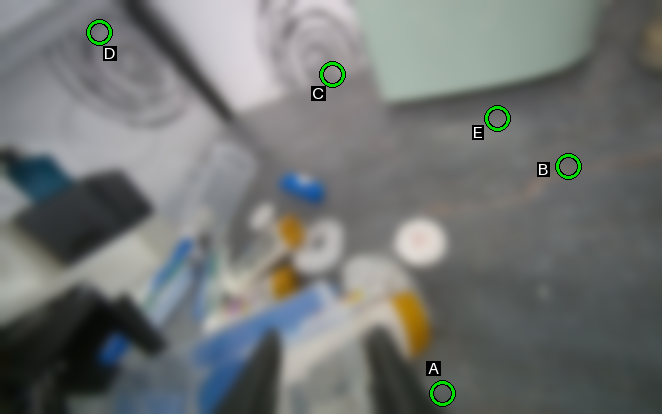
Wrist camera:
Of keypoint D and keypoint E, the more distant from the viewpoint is keypoint D.
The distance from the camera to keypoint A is 15.7 centimetres.
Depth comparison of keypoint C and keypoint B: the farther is keypoint C.
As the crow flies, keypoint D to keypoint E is 88.3 centimetres.
